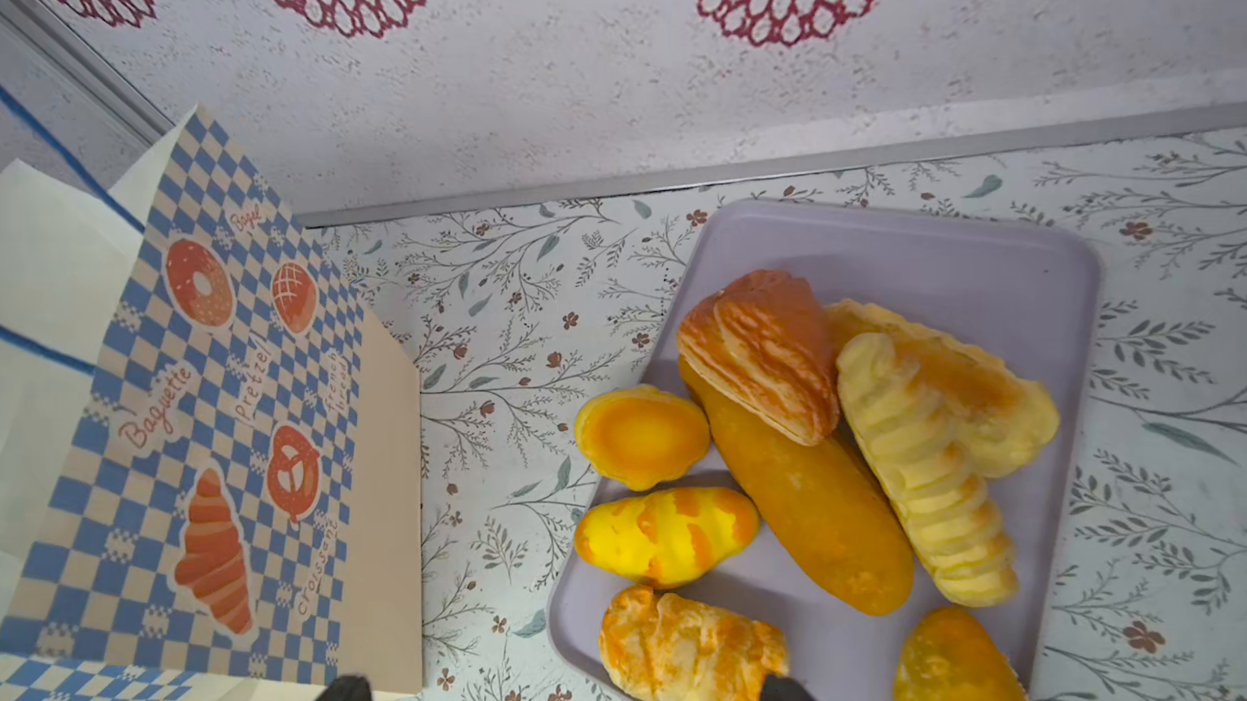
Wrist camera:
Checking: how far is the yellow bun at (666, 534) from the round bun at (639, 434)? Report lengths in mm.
65 mm
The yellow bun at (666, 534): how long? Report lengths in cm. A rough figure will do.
12 cm
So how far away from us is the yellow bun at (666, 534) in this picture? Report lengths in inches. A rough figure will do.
14 in
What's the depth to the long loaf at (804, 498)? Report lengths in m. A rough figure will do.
0.32 m
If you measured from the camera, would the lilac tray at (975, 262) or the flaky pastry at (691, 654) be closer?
the flaky pastry
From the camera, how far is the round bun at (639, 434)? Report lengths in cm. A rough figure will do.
38 cm
